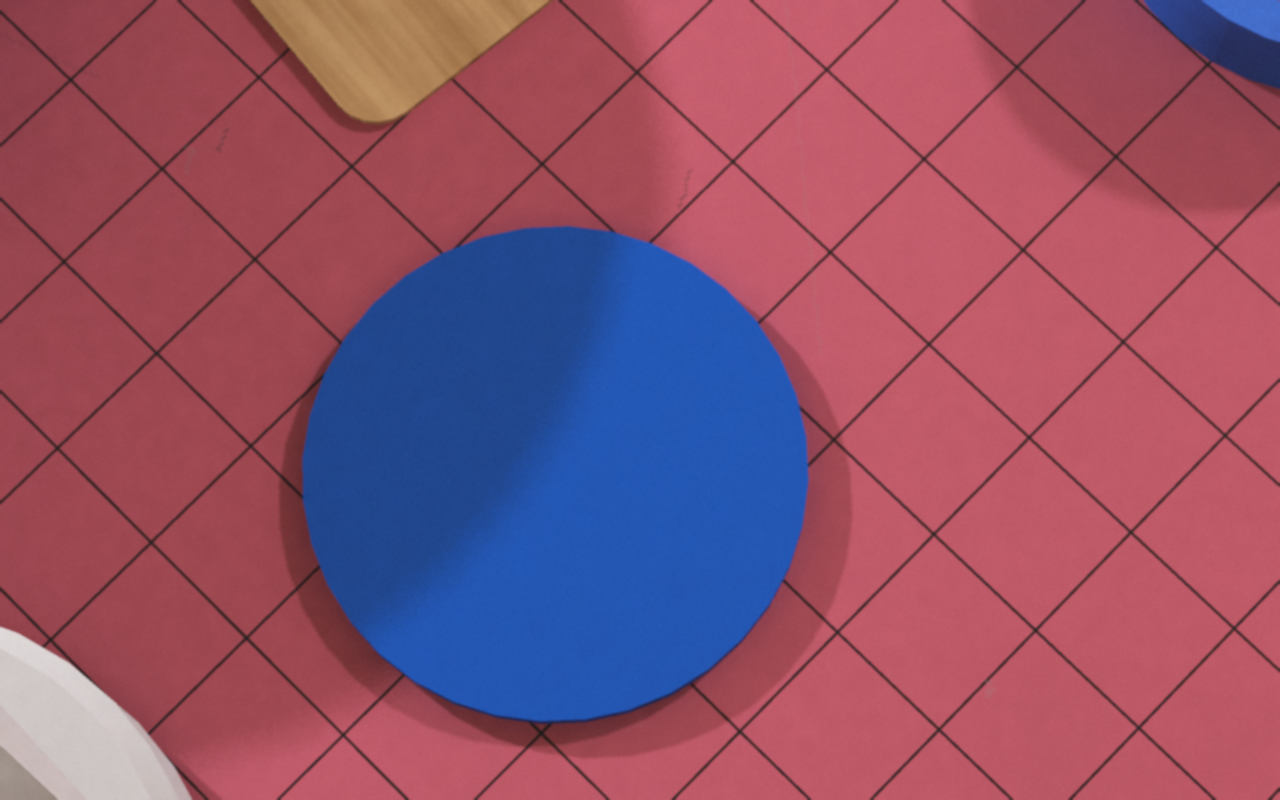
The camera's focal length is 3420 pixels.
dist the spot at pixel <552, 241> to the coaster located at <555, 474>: 0.05 m
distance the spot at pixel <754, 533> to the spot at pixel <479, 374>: 0.06 m
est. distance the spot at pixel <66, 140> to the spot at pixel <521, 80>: 0.09 m
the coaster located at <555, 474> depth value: 0.65 m
